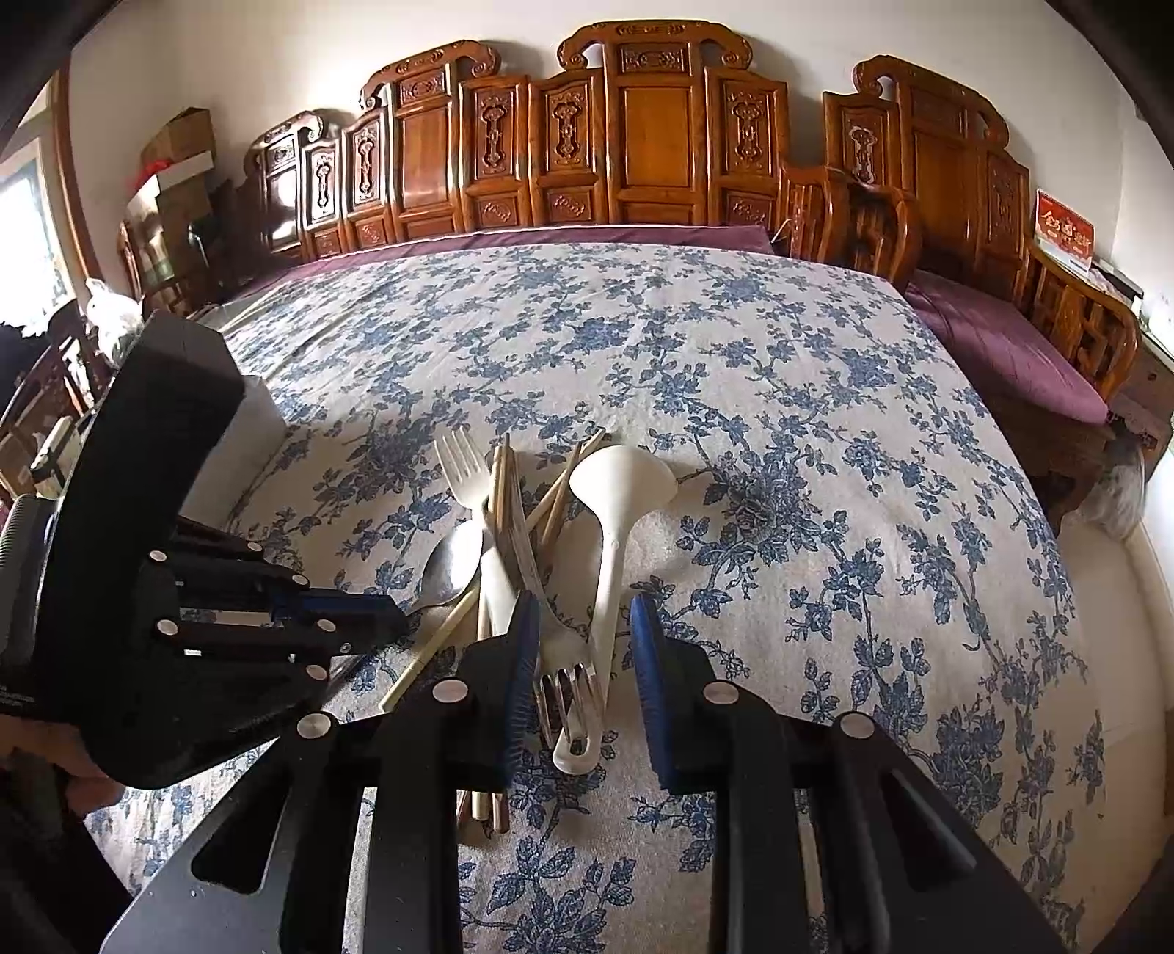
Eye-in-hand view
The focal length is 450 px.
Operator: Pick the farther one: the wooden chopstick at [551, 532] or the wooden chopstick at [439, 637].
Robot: the wooden chopstick at [551, 532]
